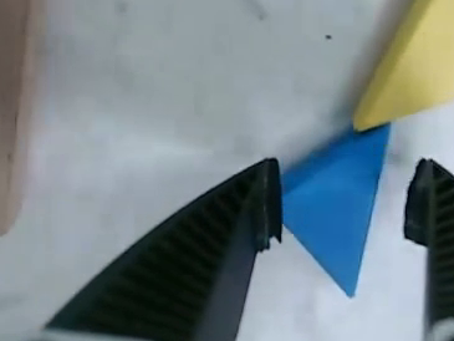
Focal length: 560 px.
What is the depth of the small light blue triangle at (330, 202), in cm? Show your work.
Real size ≈ 2.0 cm
Opposite edges: (284, 192), (372, 211)
Size in pixels = sqrt((372 - 284)^2 + (211 - 192)^2) = 90 px
Depth = focal length * real size / size in pixels = 560 * 2.0 / 90 = 12.4 cm
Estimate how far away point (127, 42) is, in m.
0.114
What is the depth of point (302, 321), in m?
0.144
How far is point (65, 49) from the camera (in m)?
0.115
